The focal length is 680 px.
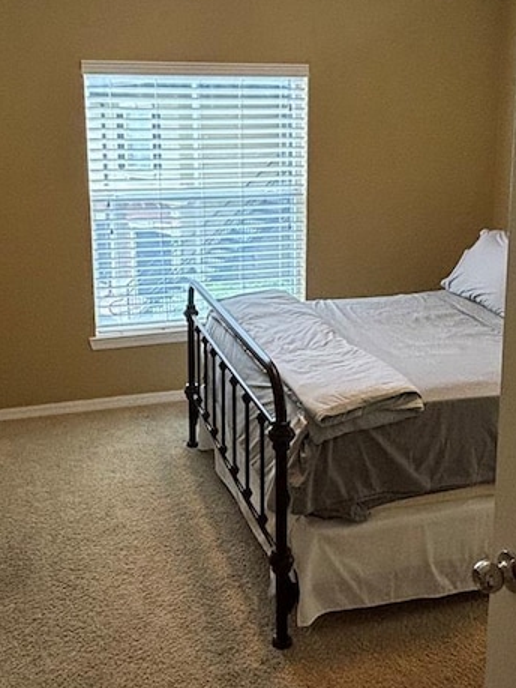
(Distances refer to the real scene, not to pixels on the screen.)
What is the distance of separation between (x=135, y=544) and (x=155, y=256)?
176cm

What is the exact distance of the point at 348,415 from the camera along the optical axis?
2.20 meters

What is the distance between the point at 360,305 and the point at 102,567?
1.77m

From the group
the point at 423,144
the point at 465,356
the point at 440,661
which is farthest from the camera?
the point at 423,144

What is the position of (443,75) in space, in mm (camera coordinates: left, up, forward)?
(-1170, 1693, 4156)

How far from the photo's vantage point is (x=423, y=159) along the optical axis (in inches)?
168

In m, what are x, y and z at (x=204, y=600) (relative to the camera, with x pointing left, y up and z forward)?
(0.19, -0.89, 2.55)

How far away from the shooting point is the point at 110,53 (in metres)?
3.56

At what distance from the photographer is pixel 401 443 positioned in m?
2.32

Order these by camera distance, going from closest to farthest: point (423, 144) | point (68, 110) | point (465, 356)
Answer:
point (465, 356)
point (68, 110)
point (423, 144)

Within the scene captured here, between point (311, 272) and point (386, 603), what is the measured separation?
7.38ft

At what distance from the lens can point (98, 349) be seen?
4024 mm

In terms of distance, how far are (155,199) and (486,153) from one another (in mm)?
2192

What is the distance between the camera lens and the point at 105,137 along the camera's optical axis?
3.70 meters

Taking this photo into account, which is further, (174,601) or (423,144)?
(423,144)

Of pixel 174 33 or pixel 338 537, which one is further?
pixel 174 33

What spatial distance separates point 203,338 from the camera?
325 centimetres

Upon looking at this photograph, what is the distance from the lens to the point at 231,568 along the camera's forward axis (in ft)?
8.91

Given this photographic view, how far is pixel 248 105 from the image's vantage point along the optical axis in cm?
389

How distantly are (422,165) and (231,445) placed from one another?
241cm

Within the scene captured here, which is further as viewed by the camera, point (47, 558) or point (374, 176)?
point (374, 176)

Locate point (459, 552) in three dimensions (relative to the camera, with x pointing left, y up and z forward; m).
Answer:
(-0.69, -0.70, 2.49)

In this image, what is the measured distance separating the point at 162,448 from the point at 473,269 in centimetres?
194
